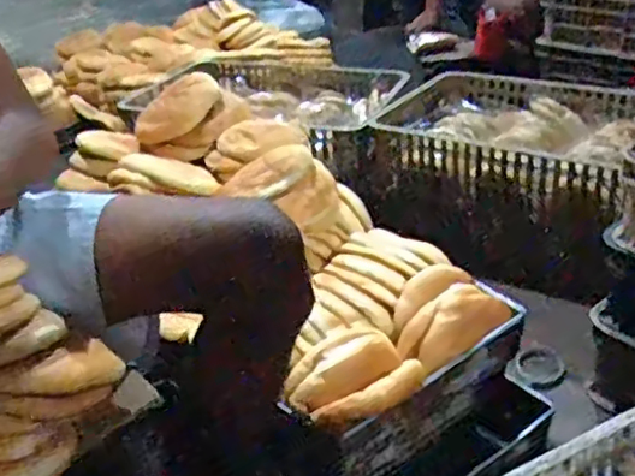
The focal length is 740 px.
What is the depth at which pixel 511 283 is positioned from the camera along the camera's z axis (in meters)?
1.527

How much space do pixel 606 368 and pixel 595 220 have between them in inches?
12.73

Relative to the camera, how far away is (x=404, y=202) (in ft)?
5.166

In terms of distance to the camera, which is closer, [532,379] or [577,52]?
[532,379]

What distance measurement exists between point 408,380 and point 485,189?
69.2 cm

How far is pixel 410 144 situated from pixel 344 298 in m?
0.582

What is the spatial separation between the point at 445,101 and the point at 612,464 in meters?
1.016

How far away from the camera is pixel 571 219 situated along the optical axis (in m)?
1.388

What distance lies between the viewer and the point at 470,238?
1536 millimetres

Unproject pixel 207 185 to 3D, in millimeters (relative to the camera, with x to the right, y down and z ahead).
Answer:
(-171, -81, 1144)

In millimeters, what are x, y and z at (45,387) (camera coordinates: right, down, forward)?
(-233, 128, 629)

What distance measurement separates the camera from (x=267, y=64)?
2.228 meters

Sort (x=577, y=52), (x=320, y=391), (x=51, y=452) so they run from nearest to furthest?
(x=51, y=452) < (x=320, y=391) < (x=577, y=52)

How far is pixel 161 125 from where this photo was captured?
127.2cm

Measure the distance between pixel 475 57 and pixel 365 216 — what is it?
98.6 cm

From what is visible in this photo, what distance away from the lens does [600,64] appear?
1904 millimetres

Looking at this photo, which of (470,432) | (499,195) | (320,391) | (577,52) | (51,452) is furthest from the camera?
(577,52)

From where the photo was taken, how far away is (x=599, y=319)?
1110 millimetres

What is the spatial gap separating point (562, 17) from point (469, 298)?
1302mm

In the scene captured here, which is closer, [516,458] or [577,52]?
[516,458]

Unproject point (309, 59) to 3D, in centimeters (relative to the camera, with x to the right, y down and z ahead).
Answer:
(-2.4, -54.2, 225.0)

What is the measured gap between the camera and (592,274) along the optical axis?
1.406m

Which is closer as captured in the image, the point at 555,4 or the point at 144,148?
the point at 144,148
